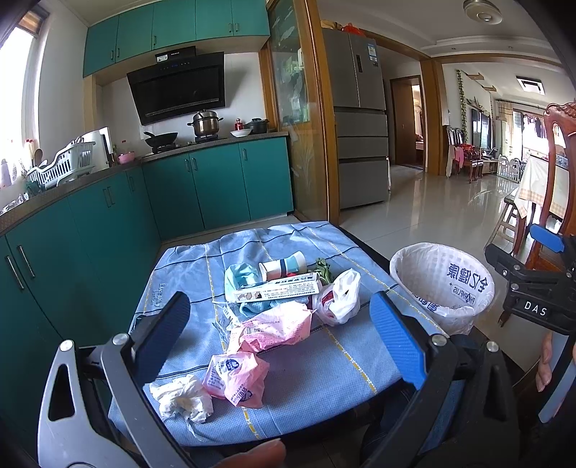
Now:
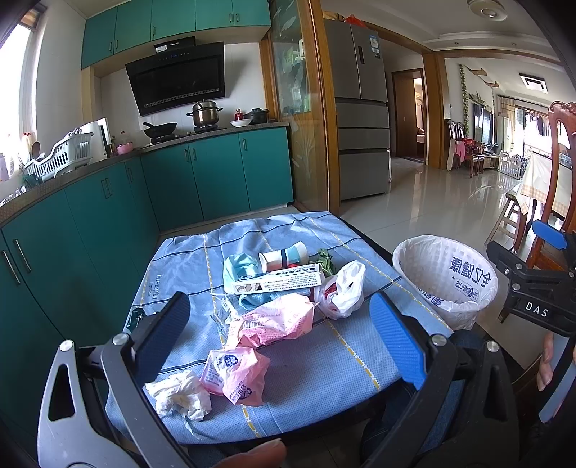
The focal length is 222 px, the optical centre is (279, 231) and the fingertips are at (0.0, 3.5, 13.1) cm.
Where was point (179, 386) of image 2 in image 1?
[182, 390]
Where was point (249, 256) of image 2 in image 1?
[249, 266]
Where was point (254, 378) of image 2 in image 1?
[254, 381]
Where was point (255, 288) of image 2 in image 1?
[255, 296]
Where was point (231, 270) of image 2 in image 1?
[232, 279]
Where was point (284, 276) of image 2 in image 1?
[283, 285]
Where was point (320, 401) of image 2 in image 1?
[318, 404]
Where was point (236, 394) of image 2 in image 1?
[237, 396]
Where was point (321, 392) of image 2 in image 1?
[318, 395]
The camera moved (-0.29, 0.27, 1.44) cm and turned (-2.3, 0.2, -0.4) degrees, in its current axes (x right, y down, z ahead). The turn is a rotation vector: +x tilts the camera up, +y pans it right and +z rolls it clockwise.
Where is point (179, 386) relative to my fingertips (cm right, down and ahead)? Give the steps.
Same point in image 1: (182, 390)
Lens distortion: too large to triangulate
Estimated depth: about 18.2 cm
Right of the camera: about -11.1 cm
Down from the camera: about 17.2 cm
Offset = (right, down, depth) - fingertips = (-11.1, 17.2, 18.2) - (0.0, 3.5, 13.1) = (-11.1, 13.7, 5.1) cm
Would closing now pinch that exact spot? no
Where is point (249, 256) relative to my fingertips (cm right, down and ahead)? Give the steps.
Same point in image 1: (249, 266)
Lens distortion: small
Without the rotation = (249, 266) rotated by (2.3, -0.2, 0.4) degrees = (248, 257)
Disparity in x = 248 - 249 = -1 px, too small to triangulate
Estimated depth: about 38.3 cm
Right of the camera = (x - centre x) * depth / focal length = (249 - 279) * 38.3 / 222 = -5.2 cm
Down from the camera = (y - centre y) * depth / focal length = (256 - 231) * 38.3 / 222 = 4.3 cm
Offset = (right, down, depth) - fingertips = (-5.2, 4.3, 38.3) - (0.0, 3.5, 13.1) = (-5.2, 0.8, 25.2) cm
Would closing now pinch that exact spot? no
